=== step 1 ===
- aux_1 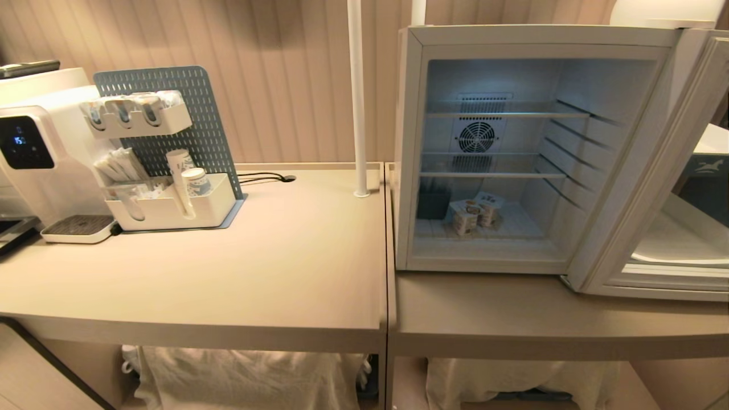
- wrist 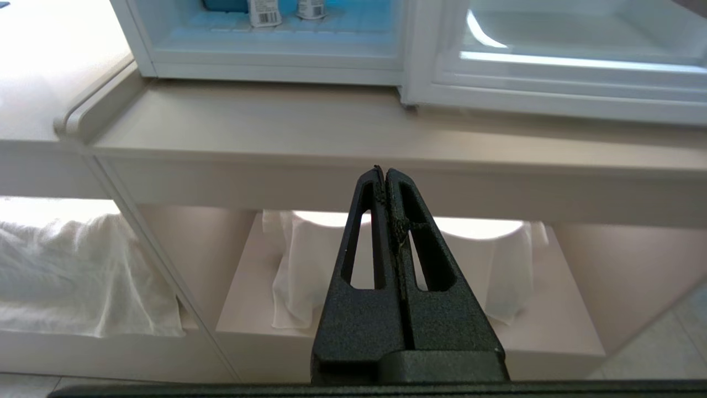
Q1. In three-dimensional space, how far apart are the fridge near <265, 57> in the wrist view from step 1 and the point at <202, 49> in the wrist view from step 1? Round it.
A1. The real-world distance between the fridge near <265, 57> in the wrist view from step 1 and the point at <202, 49> in the wrist view from step 1 is approximately 8 cm.

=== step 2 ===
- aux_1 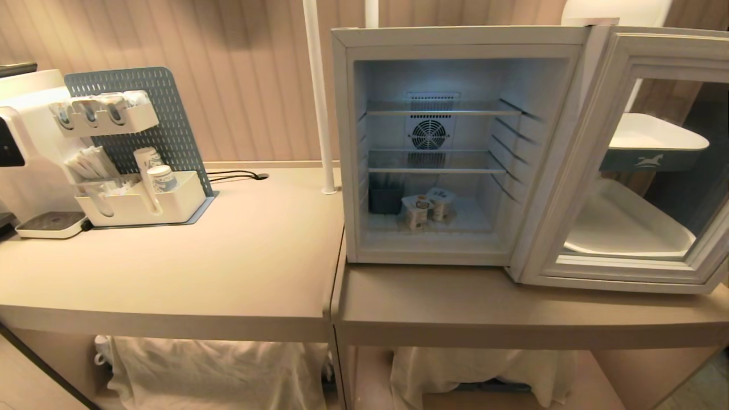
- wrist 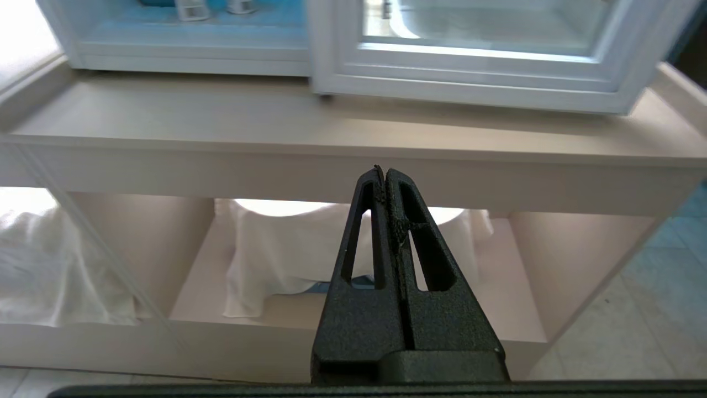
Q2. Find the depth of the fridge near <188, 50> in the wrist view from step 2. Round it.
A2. Looking through the camera, the fridge near <188, 50> in the wrist view from step 2 is about 48 cm away.

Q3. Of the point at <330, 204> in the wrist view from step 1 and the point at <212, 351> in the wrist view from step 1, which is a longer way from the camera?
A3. Of the point at <330, 204> in the wrist view from step 1 and the point at <212, 351> in the wrist view from step 1, the one with the larger depth is the point at <212, 351> in the wrist view from step 1.

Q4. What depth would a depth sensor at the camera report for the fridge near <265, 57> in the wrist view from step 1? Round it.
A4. The estimated depth of the fridge near <265, 57> in the wrist view from step 1 from the camera is 46 cm.

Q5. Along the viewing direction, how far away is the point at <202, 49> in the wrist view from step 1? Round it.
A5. The point at <202, 49> in the wrist view from step 1 appears at a camera distance of 46 cm.

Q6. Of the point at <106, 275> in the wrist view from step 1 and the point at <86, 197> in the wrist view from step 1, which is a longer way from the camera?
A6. As for the point at <106, 275> in the wrist view from step 1 and the point at <86, 197> in the wrist view from step 1, the farther away is the point at <106, 275> in the wrist view from step 1.

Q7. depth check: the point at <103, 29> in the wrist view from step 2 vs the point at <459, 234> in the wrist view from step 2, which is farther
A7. Between the point at <103, 29> in the wrist view from step 2 and the point at <459, 234> in the wrist view from step 2, the one lying at greater depth is the point at <459, 234> in the wrist view from step 2.

